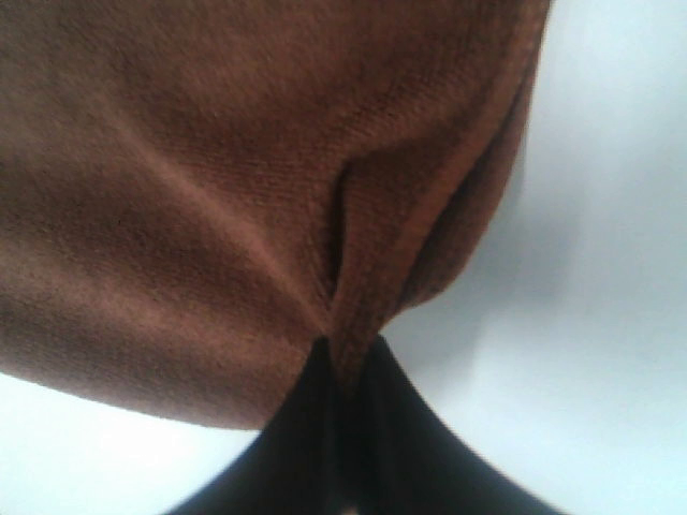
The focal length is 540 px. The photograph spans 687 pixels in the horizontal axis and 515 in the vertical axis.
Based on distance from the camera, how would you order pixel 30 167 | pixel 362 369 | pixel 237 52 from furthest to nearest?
pixel 30 167 → pixel 237 52 → pixel 362 369

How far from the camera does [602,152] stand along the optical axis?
0.104 m

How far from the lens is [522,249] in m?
0.118

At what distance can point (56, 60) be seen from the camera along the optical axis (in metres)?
0.144

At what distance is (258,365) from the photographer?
0.152 meters

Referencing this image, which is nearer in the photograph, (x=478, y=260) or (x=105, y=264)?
(x=478, y=260)

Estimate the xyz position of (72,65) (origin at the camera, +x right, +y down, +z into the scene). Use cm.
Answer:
(-7.1, -4.6, 14.3)

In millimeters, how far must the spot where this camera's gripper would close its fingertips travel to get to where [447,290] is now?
33

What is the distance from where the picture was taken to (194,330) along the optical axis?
0.154 m

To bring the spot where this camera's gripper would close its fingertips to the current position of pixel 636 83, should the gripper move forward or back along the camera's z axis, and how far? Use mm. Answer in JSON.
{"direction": "back", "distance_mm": 23}

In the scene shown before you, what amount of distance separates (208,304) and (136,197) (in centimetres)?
3.6

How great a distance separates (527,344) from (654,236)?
3.8 centimetres

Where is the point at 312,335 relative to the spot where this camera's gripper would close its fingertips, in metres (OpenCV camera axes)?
(-0.008, -0.006, 0.023)

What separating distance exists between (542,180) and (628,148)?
0.016 meters

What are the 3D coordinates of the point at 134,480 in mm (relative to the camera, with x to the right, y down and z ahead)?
(-85, 98, 221)

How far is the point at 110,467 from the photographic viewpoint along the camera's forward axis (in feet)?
0.737

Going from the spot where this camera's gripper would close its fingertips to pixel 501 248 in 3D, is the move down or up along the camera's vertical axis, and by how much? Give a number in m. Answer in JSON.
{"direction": "up", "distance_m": 0.029}

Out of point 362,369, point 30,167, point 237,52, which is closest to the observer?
point 362,369

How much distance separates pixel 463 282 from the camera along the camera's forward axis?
12.8 centimetres

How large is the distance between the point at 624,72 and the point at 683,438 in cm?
8.2

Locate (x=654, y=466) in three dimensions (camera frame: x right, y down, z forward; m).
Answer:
(0.073, 0.053, 0.127)

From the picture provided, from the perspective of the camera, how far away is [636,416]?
0.123 m

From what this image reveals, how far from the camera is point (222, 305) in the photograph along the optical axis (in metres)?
0.150

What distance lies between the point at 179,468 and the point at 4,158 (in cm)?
12.6

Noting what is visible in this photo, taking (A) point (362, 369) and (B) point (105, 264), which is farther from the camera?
(B) point (105, 264)

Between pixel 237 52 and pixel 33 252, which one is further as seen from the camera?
pixel 33 252
